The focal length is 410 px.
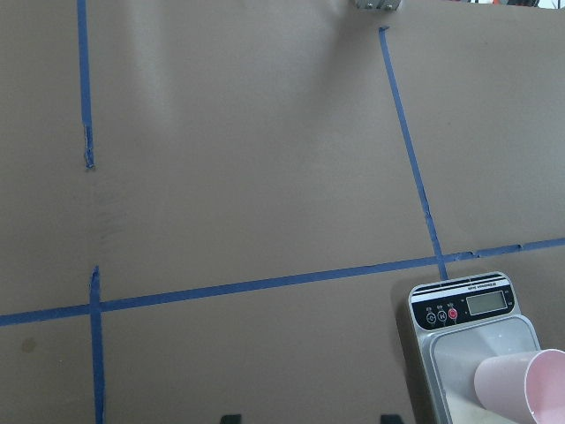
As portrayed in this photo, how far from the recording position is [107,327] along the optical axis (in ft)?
1.323

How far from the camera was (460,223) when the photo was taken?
538mm

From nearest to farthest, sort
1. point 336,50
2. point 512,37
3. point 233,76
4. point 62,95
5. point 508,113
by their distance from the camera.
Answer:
1. point 62,95
2. point 233,76
3. point 336,50
4. point 508,113
5. point 512,37

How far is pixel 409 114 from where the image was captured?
567 millimetres

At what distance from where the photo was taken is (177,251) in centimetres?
44.0

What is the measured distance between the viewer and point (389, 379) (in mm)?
458

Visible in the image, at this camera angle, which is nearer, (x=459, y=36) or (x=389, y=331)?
(x=389, y=331)

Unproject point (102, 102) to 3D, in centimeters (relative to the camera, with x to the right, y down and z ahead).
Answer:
(-20.4, -12.6, 46.5)

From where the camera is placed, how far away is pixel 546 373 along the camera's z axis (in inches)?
16.26

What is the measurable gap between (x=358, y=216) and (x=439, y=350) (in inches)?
6.85

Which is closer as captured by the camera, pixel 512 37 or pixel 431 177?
pixel 431 177

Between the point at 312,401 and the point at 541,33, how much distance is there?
0.689 metres

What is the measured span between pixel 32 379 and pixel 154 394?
111 mm

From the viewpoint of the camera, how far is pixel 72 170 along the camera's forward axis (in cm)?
43.7

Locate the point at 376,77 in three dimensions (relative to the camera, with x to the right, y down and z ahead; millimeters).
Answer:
(130, -191, 571)

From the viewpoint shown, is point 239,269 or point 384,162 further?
point 384,162

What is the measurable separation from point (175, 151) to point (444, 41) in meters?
0.442

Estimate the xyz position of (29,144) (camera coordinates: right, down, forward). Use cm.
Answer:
(-26.8, -7.4, 43.3)

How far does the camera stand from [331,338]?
454 mm

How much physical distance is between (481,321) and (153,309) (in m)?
0.368

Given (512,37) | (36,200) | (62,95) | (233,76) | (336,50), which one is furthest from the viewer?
(512,37)

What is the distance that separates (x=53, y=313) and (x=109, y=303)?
5.0cm

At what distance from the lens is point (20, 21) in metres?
0.467
